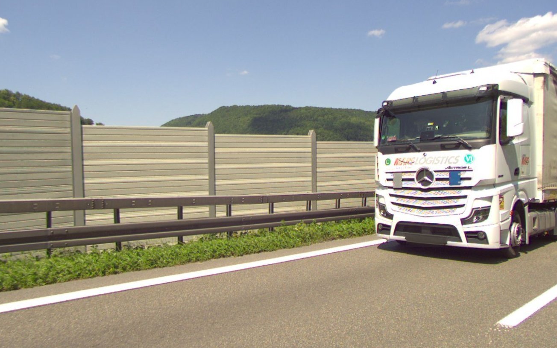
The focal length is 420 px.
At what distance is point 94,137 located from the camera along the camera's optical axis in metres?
11.4

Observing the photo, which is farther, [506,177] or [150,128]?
[150,128]

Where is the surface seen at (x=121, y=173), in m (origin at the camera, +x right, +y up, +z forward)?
(-4.56, 0.02, 11.87)

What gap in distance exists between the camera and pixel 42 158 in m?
10.6

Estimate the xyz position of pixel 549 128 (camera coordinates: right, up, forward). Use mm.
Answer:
(5958, 964, 10047)

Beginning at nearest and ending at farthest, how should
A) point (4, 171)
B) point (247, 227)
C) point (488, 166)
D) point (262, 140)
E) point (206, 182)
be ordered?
point (488, 166)
point (247, 227)
point (4, 171)
point (206, 182)
point (262, 140)

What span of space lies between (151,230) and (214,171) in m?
5.93

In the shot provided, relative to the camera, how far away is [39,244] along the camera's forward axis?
6.10 m

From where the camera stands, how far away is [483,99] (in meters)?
9.67

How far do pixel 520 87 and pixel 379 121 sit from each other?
277 cm

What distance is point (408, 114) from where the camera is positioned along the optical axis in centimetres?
1034

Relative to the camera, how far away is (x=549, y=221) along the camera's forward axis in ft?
33.3

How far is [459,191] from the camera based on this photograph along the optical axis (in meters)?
8.33

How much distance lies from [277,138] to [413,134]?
17.4 feet

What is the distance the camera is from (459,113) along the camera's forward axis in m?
10.4

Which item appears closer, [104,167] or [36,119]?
[36,119]

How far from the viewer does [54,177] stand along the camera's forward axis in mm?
10774

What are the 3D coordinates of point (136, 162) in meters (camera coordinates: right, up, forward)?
(-4.15, 0.32, 12.08)

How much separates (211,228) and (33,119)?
229 inches

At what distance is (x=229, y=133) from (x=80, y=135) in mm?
4557

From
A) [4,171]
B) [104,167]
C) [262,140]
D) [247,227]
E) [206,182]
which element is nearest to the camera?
[247,227]

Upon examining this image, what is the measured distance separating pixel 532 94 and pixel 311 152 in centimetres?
726

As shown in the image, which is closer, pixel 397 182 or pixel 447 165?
pixel 447 165
